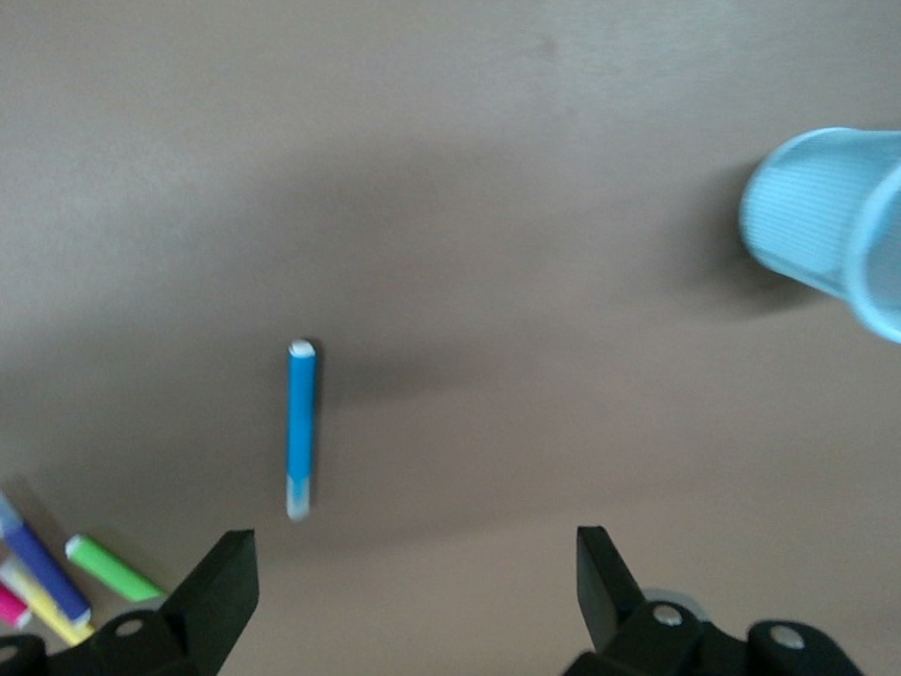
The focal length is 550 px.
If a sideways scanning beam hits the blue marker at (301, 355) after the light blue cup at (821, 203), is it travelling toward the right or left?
left
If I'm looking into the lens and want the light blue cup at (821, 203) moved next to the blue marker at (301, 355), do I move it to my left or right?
right
